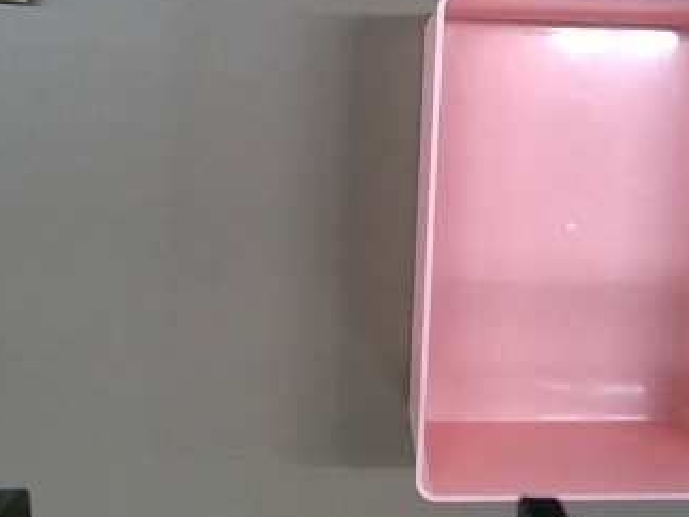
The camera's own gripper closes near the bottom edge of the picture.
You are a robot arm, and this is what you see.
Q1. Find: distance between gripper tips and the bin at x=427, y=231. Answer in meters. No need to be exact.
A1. 0.36 meters

